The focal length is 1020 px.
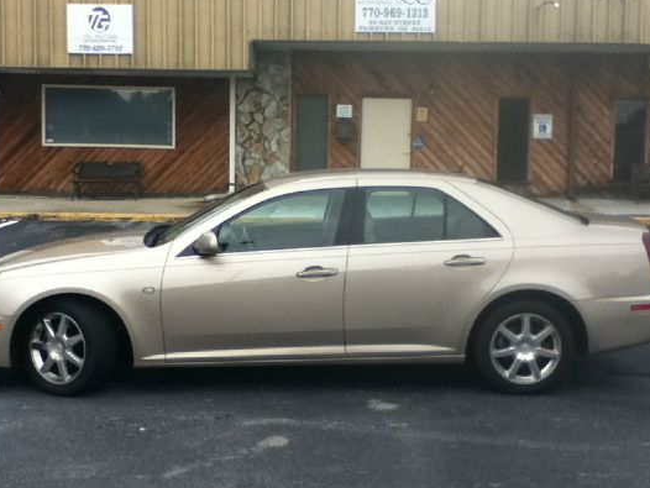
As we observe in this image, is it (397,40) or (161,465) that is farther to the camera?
(397,40)

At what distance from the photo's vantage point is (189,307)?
256 inches

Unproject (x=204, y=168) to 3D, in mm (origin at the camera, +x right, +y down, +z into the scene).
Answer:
(-2333, -1460, 19836)

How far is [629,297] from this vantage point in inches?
262

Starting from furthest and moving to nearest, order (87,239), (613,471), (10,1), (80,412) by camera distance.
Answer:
(10,1)
(87,239)
(80,412)
(613,471)

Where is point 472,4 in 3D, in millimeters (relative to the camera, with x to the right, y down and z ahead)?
(2593, -4211, 17999)

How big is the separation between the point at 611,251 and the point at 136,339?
3119 mm

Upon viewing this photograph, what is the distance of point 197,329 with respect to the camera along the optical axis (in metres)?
6.55

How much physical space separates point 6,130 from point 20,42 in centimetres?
236

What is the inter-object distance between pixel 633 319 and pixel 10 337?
13.2ft

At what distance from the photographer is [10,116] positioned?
19.7 metres

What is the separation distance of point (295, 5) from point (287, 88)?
2126mm

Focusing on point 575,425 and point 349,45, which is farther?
point 349,45

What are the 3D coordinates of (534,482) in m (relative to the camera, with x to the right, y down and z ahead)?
(1.05, 1.20, 5.15)

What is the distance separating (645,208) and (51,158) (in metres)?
11.2

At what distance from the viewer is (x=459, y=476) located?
17.1 ft

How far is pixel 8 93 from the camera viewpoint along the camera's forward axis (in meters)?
19.7

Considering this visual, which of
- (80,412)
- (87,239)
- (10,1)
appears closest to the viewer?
(80,412)

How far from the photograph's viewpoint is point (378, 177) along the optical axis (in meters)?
6.88

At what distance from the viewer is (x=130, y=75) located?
19423 millimetres

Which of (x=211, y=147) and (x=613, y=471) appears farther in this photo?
(x=211, y=147)

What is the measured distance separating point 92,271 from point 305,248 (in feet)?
4.50

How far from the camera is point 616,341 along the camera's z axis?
6.68 metres
